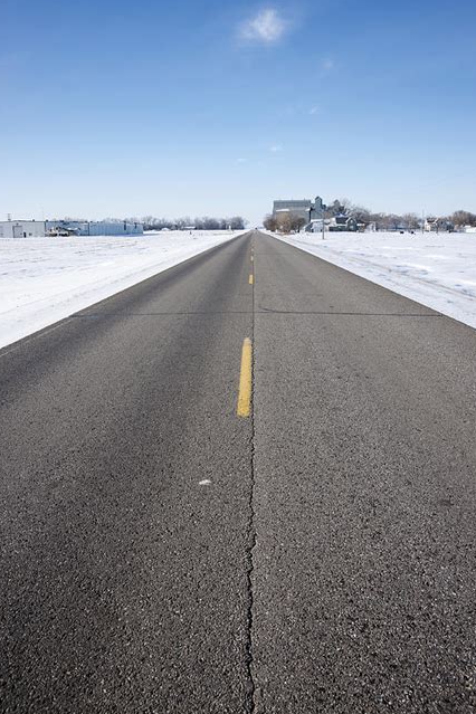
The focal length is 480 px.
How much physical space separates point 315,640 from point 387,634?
31cm

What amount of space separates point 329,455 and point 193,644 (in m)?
1.93

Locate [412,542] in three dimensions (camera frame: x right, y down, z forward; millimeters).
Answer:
(959, 1016, 2686)

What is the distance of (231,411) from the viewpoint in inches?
179

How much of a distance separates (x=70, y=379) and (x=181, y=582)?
150 inches

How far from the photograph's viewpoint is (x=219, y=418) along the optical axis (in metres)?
4.40

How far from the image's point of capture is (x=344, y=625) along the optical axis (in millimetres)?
2116

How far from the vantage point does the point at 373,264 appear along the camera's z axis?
73.0ft

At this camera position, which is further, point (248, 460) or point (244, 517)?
point (248, 460)

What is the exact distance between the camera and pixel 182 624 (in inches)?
83.3

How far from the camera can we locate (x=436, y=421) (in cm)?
431

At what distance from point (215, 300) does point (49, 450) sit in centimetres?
792

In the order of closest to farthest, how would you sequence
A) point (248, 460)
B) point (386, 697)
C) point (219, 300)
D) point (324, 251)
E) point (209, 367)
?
point (386, 697)
point (248, 460)
point (209, 367)
point (219, 300)
point (324, 251)

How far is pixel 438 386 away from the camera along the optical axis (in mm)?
5280

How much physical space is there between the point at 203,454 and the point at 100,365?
2963 mm

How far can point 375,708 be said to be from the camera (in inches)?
69.3

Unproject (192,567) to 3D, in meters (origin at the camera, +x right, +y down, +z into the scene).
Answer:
(-0.23, 1.06, 2.47)

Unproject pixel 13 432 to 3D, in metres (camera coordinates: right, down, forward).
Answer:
(-1.95, 0.66, 4.21)

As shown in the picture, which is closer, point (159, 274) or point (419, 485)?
point (419, 485)

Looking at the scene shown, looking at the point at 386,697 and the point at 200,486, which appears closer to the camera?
the point at 386,697

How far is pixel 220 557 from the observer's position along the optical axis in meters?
2.54

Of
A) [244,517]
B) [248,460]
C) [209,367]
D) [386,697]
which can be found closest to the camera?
[386,697]

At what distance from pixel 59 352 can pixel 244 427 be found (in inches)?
150
